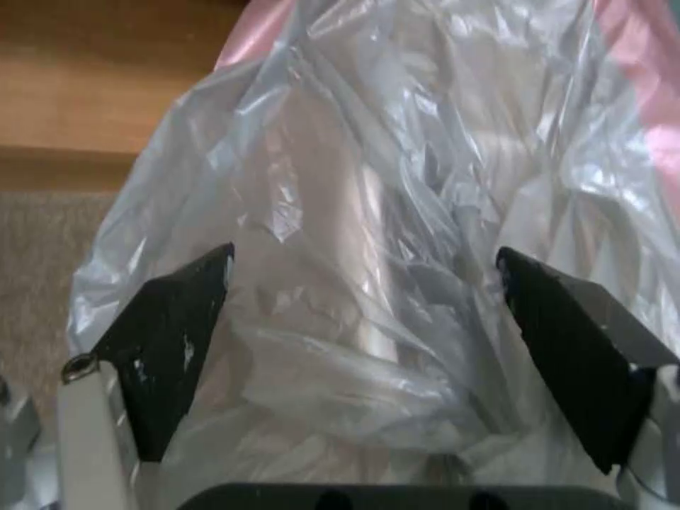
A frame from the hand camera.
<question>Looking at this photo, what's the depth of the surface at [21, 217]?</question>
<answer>34.1 centimetres</answer>
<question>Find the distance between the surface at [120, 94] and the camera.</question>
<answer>33.9 centimetres</answer>
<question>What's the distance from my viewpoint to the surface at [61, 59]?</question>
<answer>33.4 centimetres</answer>
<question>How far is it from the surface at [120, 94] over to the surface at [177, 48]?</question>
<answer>7.7 centimetres</answer>
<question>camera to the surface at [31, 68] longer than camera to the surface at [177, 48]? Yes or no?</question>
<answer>no</answer>
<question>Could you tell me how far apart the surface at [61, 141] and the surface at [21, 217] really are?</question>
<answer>9.2 centimetres</answer>
